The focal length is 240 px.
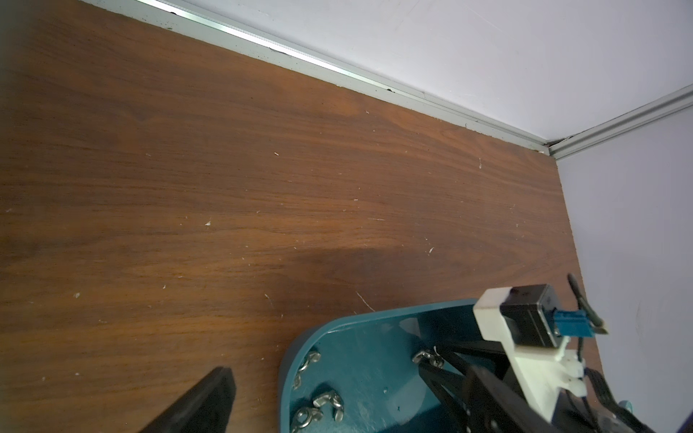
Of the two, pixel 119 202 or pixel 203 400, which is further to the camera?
pixel 119 202

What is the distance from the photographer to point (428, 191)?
1.161 ft

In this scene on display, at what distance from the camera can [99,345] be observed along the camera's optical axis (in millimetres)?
167

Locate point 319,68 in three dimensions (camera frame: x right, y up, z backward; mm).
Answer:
(-34, 195, -303)

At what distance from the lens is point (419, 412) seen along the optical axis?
269 mm

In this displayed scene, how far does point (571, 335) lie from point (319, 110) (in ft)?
0.980

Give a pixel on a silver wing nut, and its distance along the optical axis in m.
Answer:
(427, 358), 0.281 m

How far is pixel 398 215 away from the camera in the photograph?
1.040 ft

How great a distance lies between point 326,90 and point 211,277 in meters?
0.241

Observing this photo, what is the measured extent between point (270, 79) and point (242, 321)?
23.7cm

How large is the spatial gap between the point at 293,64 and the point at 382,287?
26.6 cm

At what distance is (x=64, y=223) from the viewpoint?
0.560 ft

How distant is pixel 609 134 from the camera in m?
0.512

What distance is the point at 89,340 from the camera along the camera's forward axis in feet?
0.541

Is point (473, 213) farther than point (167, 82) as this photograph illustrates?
Yes

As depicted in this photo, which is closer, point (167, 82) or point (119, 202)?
point (119, 202)

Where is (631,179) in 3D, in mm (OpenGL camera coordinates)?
(573, 106, -488)

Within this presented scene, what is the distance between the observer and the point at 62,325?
160mm
